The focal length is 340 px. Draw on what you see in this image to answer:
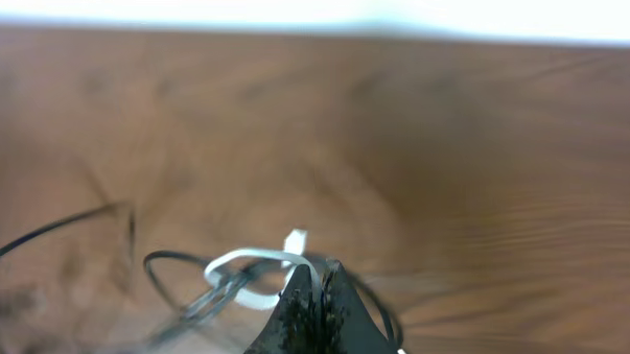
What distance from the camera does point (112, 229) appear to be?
1.161ft

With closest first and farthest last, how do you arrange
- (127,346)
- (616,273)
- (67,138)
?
(127,346), (616,273), (67,138)

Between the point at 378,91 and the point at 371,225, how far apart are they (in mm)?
162

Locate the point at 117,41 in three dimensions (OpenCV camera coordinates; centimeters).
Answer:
(-25.4, -17.5, 42.9)

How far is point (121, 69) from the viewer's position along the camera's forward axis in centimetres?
41.5

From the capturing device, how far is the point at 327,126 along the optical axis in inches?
15.43

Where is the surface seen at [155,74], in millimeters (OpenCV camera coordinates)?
(-197, -126, 413)

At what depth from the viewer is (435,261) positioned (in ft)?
1.13

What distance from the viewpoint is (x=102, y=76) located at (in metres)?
0.41

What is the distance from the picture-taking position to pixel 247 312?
329 millimetres

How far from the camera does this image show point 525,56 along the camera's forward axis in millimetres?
423

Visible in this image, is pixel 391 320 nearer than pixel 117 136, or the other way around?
pixel 391 320

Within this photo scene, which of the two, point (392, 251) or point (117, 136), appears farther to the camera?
point (117, 136)

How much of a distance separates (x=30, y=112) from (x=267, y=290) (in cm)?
35.5

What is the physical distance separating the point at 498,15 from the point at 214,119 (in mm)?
352

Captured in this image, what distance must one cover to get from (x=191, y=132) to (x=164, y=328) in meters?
0.21

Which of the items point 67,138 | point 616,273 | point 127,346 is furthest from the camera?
point 67,138

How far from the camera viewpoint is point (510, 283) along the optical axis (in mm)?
339

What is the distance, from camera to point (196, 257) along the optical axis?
1.132 feet

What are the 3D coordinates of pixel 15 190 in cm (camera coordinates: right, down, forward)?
(-33.1, 1.5, 36.6)

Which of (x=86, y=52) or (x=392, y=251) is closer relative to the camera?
(x=392, y=251)

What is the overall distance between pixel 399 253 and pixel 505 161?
0.530ft

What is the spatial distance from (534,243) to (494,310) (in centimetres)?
8.3
